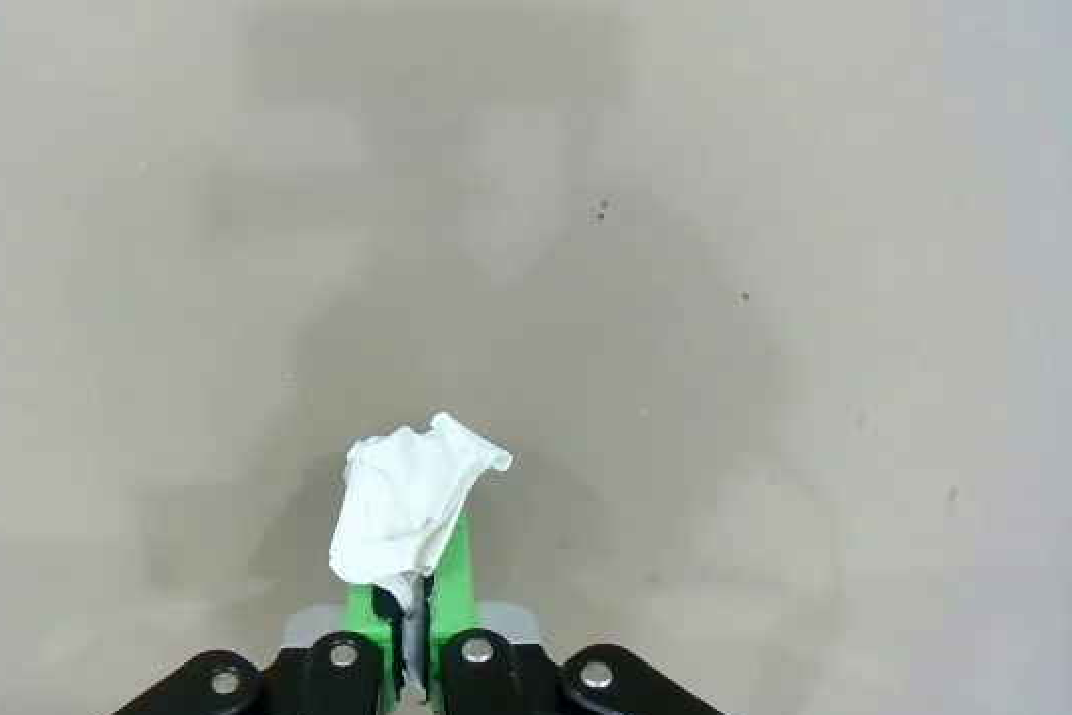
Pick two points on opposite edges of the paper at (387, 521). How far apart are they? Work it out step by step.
Actual span ≈ 3.4 cm
Edges: (350, 580), (453, 421)
Span in pixels = √((453 - 350)² + (580 - 421)²) = 189 px
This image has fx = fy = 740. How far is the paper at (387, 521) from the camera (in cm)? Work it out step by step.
Depth = focal length · actual span / span in pixels = 740 · 3.4 / 189 = 13.3 cm
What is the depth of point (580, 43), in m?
0.14
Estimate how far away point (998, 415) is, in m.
0.15
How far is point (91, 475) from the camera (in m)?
0.16
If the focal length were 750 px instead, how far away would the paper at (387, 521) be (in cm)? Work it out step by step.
Depth = focal length · actual span / span in pixels = 750 · 3.4 / 189 = 13.5 cm
